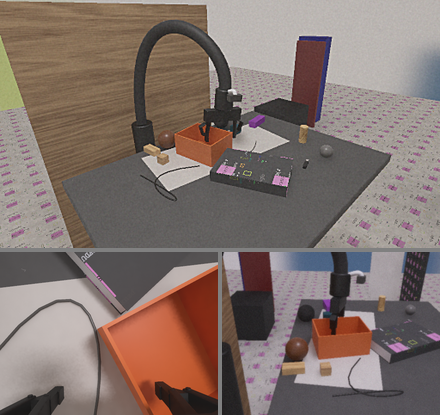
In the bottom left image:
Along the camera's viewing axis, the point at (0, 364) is 16.8 centimeters out.
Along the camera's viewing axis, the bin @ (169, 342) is 19.2 centimeters out.
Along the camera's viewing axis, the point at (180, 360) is 19.4 centimeters out.
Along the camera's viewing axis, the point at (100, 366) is 18.0 centimeters out.
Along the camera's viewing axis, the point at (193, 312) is 18.4 centimeters out.
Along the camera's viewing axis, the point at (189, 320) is 19.5 centimeters out.
